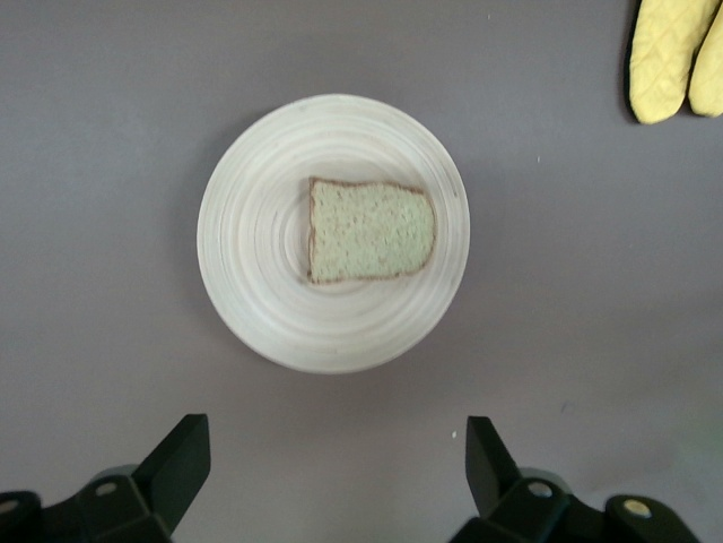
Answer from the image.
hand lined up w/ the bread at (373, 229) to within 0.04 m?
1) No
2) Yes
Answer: 1) No
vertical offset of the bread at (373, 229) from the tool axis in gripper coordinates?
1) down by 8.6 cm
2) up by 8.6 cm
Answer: 2) up by 8.6 cm
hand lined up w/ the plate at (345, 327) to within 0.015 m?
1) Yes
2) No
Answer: 2) No
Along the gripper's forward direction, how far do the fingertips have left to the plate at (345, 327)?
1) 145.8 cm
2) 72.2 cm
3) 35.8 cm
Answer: 3) 35.8 cm
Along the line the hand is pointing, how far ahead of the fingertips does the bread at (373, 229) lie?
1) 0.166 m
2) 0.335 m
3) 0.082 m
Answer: 2) 0.335 m
